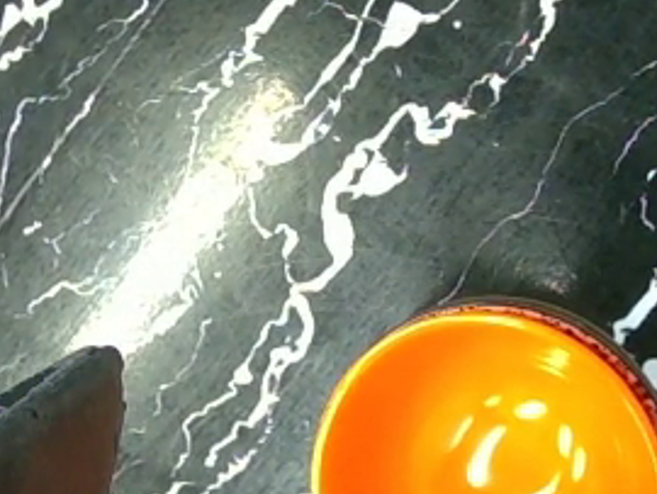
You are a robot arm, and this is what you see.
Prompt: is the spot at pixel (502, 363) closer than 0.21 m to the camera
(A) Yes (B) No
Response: (B) No

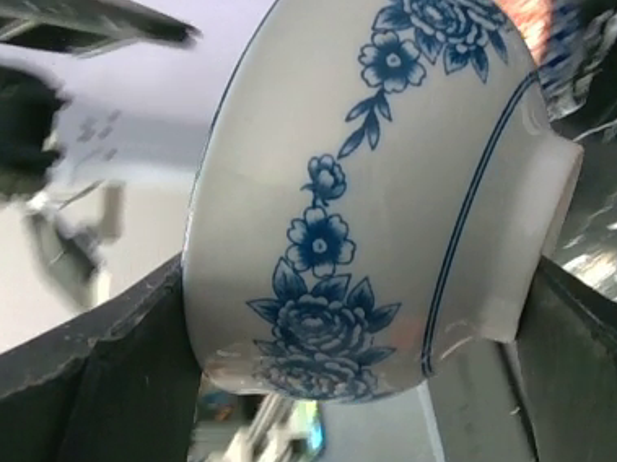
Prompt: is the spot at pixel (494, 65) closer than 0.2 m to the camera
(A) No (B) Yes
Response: (B) Yes

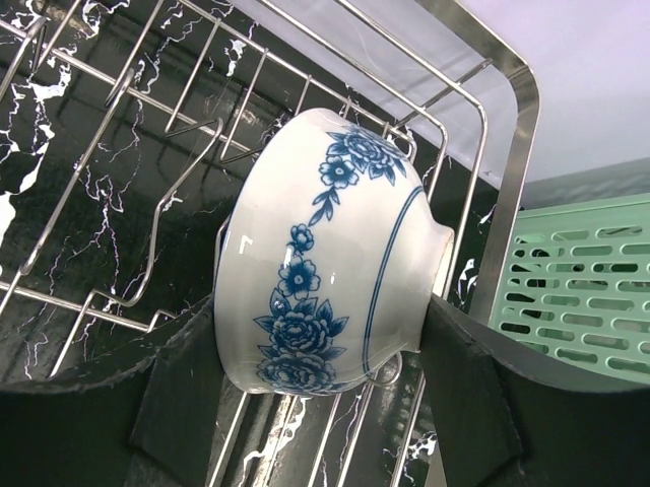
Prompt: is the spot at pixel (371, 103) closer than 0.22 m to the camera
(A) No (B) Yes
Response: (A) No

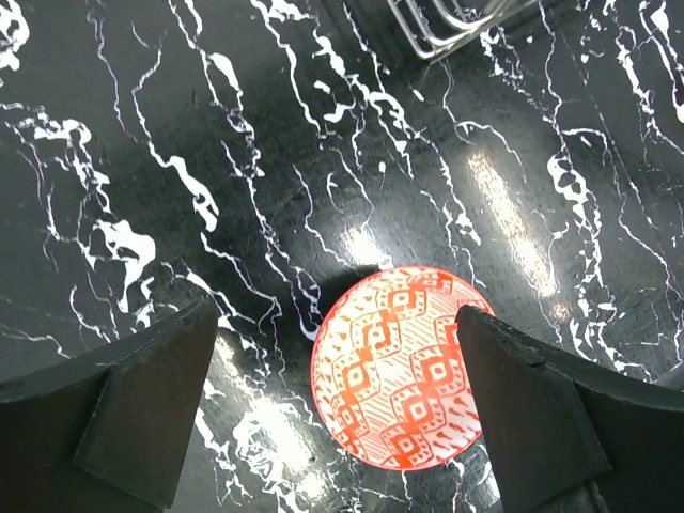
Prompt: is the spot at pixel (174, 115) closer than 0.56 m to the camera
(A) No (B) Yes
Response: (B) Yes

